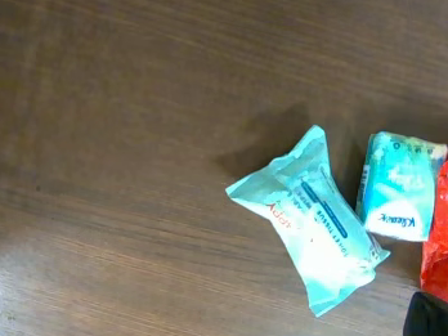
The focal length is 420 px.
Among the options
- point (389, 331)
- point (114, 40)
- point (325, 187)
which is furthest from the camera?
point (389, 331)

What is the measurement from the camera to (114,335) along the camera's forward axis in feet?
1.169

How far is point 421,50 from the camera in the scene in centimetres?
33.7

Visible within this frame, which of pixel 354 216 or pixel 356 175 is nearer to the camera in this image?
pixel 354 216

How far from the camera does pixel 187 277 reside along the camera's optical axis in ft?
1.155

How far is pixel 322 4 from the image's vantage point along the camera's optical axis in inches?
13.09

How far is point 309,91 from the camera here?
1.112 ft

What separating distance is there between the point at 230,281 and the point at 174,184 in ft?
0.310

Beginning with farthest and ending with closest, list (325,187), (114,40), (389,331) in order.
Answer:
(389,331) → (114,40) → (325,187)

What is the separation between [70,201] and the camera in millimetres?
344

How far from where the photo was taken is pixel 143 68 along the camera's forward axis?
13.17 inches

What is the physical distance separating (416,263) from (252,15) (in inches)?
9.59

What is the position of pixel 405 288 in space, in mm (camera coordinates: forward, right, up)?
(356, 151, -102)

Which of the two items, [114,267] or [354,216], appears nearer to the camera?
[354,216]

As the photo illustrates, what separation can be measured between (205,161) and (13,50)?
0.180 m

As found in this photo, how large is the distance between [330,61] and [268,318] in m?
0.219

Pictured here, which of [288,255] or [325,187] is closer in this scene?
[325,187]

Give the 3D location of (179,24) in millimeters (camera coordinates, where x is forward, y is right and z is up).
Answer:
(332, -36, 115)

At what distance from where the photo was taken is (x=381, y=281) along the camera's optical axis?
1.165ft

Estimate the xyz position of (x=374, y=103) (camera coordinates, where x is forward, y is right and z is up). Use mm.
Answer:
(341, 121, 51)

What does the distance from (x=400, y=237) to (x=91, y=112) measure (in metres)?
0.262

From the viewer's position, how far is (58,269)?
0.350 meters
